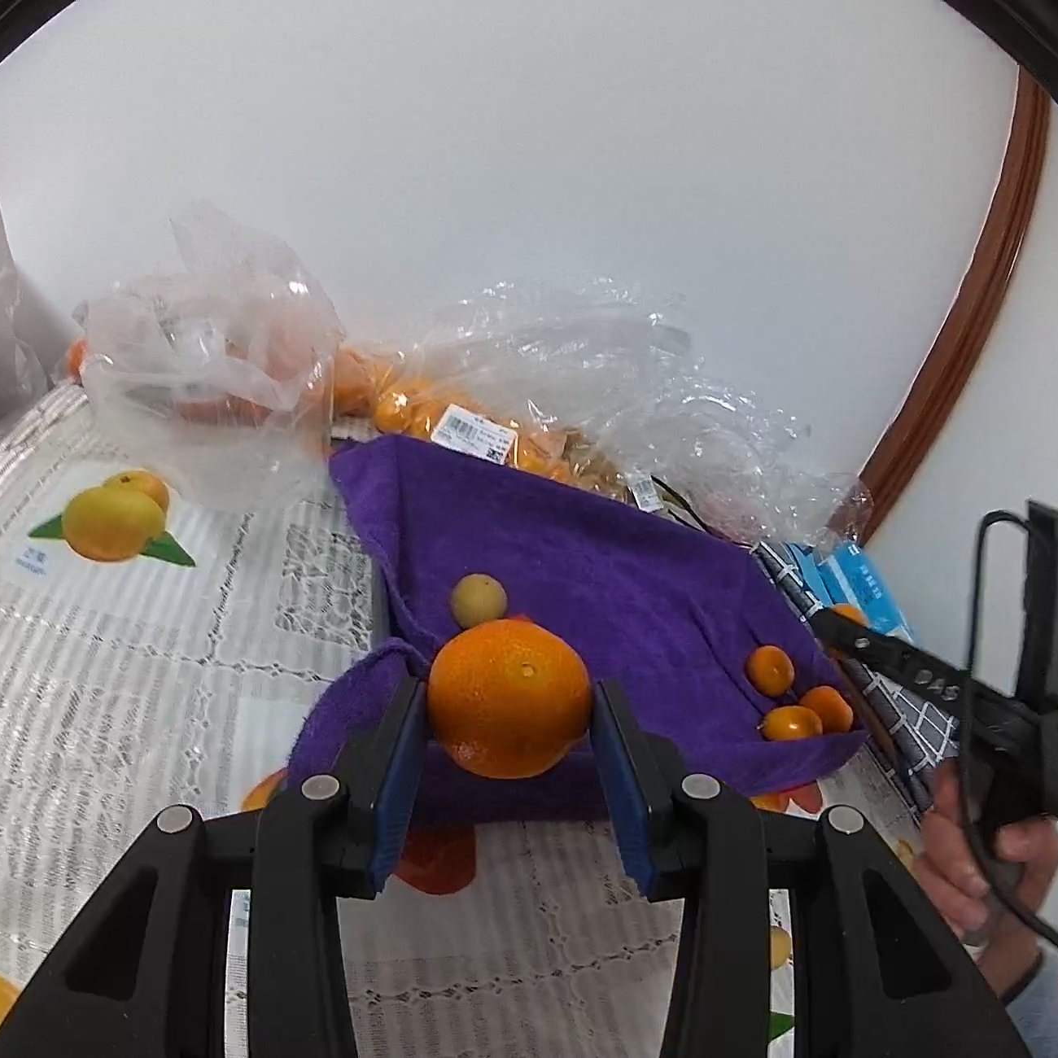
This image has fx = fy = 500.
1. In the real world, how wide is the larger orange at x=509, y=696? Roughly is fine.
4 cm
